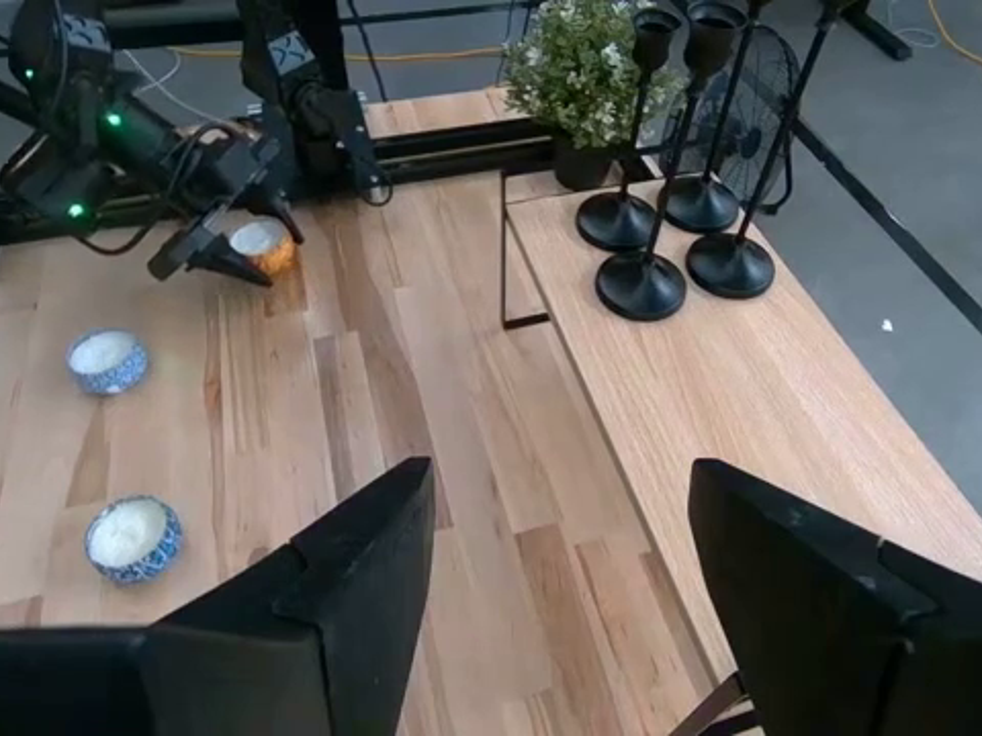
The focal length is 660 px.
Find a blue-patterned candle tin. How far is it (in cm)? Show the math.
Pixel: (142, 571)
Endpoints: (104, 509), (165, 569)
Apparent size = √((165 − 104)² + (569 − 509)²) = 86 px
True size ≈ 6.6 cm
Depth = focal length × true size / apparent size = 660 × 6.6 / 86 = 50.7 cm
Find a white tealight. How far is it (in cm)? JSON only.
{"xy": [127, 530], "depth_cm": 49.0}
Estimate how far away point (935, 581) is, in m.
0.065
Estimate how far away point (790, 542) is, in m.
0.075
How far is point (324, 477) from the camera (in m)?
0.562
